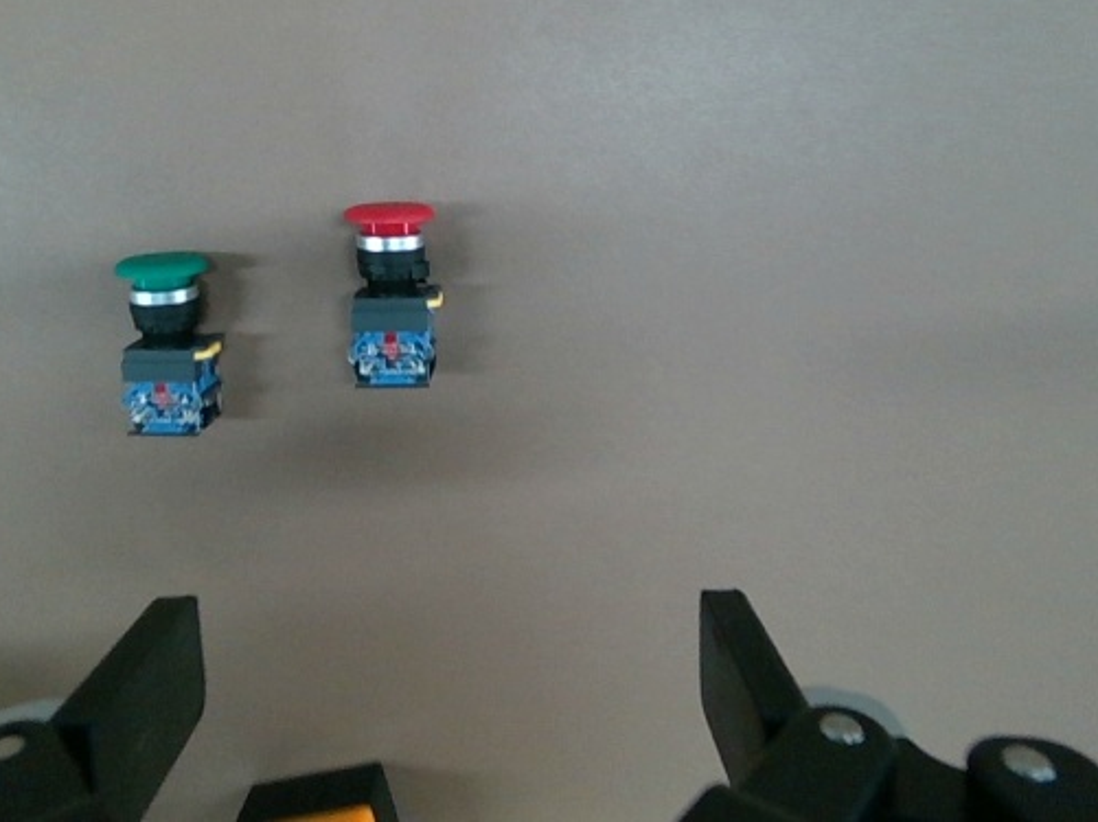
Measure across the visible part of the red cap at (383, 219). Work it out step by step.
True size ≈ 3.7 cm
Endpoints: (345, 219), (432, 219)
Size in pixels = 432 − 345 = 87 px
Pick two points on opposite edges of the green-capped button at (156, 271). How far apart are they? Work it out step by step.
True size ≈ 3.7 cm
Endpoints: (115, 271), (207, 271)
Size in pixels = 207 − 115 = 92 px
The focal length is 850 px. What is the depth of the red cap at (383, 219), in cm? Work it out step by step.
Distance = focal length × true size ÷ size in pixels = 850 × 3.7 ÷ 87 = 36.1 cm
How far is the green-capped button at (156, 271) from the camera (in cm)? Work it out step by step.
Distance = focal length × true size ÷ size in pixels = 850 × 3.7 ÷ 92 = 34.2 cm
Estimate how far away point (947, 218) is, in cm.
37.5
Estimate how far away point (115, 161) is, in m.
0.38
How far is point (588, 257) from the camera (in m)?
0.38
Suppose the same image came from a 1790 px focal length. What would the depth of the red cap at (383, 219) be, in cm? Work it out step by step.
Distance = focal length × true size ÷ size in pixels = 1790 × 3.7 ÷ 87 = 76.1 cm
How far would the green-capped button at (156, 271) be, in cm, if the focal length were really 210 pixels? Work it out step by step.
Distance = focal length × true size ÷ size in pixels = 210 × 3.7 ÷ 92 = 8.4 cm
